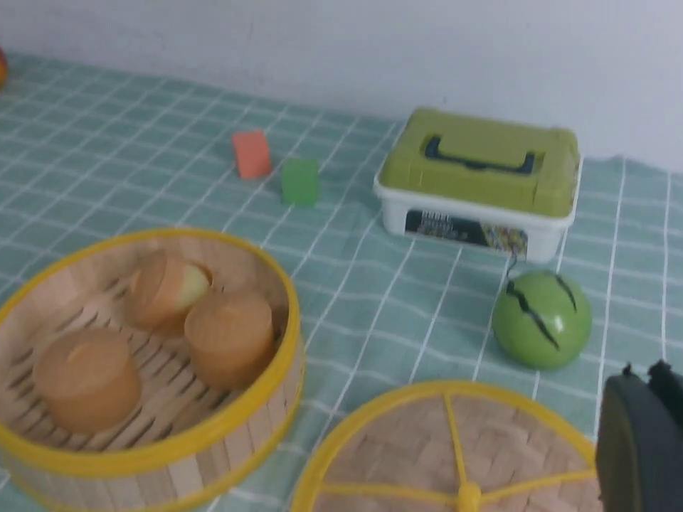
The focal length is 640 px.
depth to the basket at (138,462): 40 centimetres
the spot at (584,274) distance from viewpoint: 60 centimetres
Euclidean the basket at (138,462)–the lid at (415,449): 17 centimetres
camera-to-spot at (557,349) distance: 47 centimetres
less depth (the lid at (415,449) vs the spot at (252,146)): The lid at (415,449)
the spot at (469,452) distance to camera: 42 centimetres
